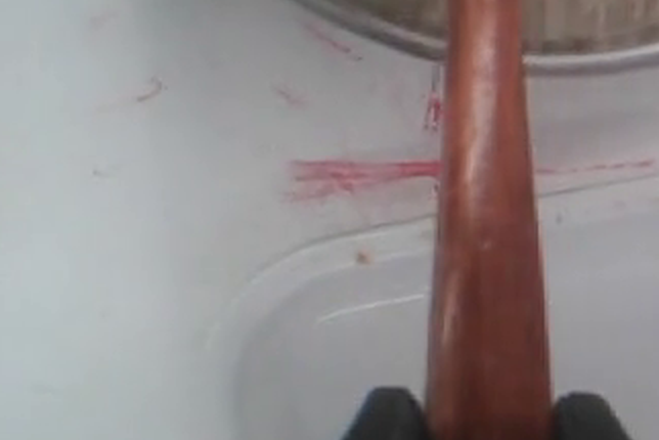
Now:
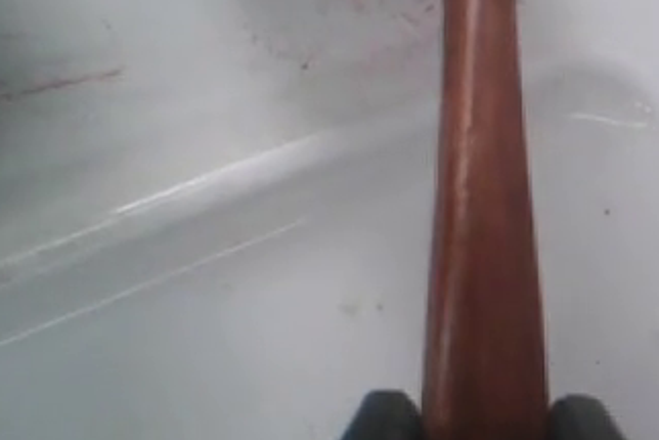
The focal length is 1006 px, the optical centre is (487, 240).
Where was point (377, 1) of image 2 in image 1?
out of view
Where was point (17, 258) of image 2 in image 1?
out of view
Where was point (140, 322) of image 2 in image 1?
out of view
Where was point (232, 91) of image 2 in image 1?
out of view
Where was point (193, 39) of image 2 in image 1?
out of view
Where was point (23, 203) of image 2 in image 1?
out of view
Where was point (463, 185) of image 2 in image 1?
moved
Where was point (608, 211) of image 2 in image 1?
out of view
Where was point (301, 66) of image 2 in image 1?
out of view
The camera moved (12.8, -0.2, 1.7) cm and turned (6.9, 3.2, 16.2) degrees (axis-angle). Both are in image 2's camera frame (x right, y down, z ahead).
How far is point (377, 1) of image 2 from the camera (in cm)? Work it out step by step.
In image 1: out of view, so can't triangulate
Depth ~ 24.6 cm
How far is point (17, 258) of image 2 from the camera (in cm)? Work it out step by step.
In image 1: out of view, so can't triangulate
Depth ~ 21.2 cm
